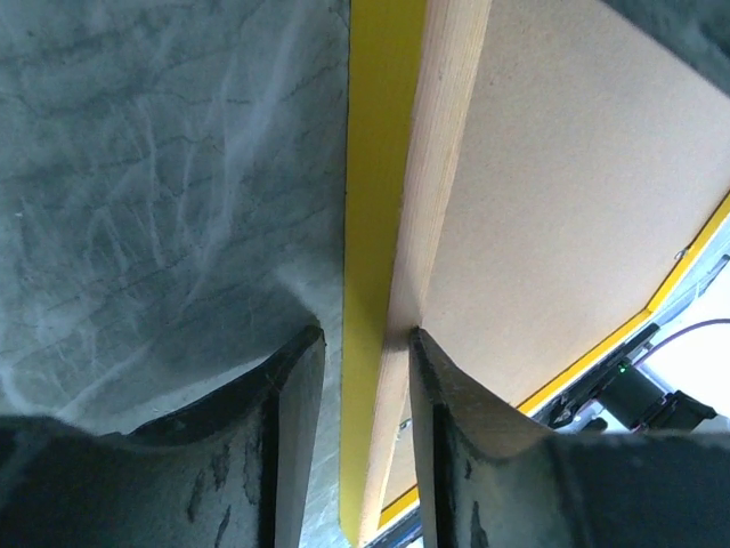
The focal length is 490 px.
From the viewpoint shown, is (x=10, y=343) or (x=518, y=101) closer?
(x=10, y=343)

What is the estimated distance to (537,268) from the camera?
0.694 feet

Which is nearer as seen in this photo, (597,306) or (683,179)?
(683,179)

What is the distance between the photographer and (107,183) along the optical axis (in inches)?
3.28

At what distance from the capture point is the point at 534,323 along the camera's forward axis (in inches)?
10.20

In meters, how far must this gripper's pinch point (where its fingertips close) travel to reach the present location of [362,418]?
0.052

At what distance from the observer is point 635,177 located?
214mm

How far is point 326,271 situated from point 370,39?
0.063 metres

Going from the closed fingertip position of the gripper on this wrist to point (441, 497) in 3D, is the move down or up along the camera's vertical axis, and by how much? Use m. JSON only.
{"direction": "down", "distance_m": 0.021}

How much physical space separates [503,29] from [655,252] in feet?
0.931

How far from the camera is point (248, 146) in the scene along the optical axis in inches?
3.73

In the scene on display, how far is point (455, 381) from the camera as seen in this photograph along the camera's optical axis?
9.8cm

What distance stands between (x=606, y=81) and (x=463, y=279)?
0.076 m

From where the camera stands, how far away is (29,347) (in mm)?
94

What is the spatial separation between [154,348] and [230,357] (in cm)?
2.4

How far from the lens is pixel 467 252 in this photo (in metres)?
0.161

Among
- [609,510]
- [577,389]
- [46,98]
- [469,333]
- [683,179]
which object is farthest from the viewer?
[577,389]

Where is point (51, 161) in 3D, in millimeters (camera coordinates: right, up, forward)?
(-47, 17, 76)

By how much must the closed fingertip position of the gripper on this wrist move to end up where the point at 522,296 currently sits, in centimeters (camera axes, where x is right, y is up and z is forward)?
(7.2, 0.8, 7.1)

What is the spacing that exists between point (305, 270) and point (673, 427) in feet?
1.854

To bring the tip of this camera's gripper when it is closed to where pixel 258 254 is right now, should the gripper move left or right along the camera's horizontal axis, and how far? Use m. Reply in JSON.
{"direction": "left", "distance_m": 0.024}

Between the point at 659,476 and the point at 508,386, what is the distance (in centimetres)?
29.3

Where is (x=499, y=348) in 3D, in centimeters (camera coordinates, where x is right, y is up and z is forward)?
(6.8, -3.8, 24.8)

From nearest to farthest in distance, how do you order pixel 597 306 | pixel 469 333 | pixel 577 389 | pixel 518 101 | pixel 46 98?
pixel 46 98 → pixel 518 101 → pixel 469 333 → pixel 597 306 → pixel 577 389

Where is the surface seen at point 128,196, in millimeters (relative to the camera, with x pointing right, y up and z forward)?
(-41, 13, 87)

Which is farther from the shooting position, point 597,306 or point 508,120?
point 597,306

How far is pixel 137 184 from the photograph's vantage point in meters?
0.086
